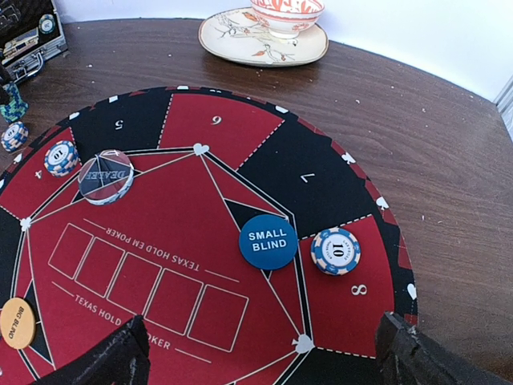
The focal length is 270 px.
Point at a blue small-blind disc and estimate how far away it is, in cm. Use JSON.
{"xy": [268, 240], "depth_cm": 22.1}
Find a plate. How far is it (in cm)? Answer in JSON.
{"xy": [232, 35], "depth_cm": 38.2}
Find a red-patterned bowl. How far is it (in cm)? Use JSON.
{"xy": [285, 18], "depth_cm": 32.6}
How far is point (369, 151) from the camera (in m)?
0.288
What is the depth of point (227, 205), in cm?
23.9
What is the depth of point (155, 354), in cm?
16.9
